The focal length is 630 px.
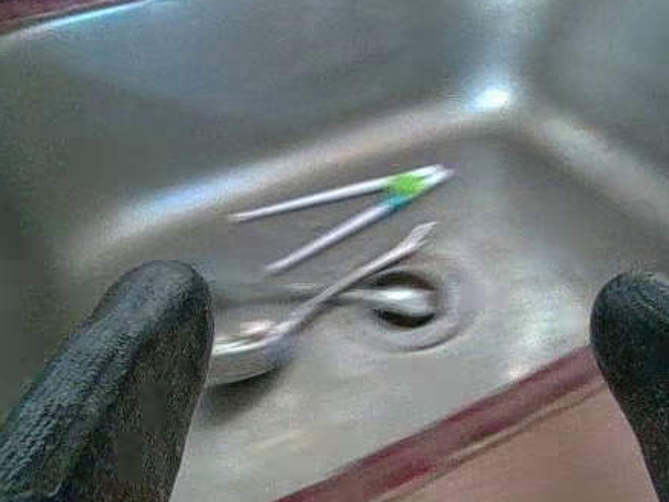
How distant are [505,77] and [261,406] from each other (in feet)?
1.008

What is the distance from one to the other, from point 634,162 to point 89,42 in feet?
1.135

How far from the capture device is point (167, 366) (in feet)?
0.275

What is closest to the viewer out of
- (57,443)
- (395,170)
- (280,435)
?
(57,443)

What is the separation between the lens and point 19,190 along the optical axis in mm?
334

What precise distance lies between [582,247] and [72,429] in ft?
1.231

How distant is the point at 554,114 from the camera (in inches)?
17.75

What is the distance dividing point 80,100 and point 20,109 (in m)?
0.033

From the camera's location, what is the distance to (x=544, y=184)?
0.436 meters

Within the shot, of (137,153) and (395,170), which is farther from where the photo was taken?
(395,170)

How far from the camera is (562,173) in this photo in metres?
0.439

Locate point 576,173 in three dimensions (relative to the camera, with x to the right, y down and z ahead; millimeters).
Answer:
(173, -55, 433)

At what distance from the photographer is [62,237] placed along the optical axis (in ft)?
1.170

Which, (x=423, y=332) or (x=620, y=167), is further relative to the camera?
(x=620, y=167)

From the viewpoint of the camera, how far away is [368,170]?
44.8 centimetres

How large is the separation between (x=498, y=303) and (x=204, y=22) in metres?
0.238

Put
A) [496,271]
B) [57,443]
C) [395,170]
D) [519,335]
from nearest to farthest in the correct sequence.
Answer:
[57,443], [519,335], [496,271], [395,170]

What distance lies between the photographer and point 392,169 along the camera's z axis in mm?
451

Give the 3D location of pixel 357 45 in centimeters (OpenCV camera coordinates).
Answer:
(1.5, -13.9, 41.9)

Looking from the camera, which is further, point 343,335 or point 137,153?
point 137,153

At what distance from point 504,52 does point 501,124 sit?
53 millimetres

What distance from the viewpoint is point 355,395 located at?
31.6 cm

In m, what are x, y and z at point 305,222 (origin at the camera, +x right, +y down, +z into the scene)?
(-0.019, -0.019, 0.414)
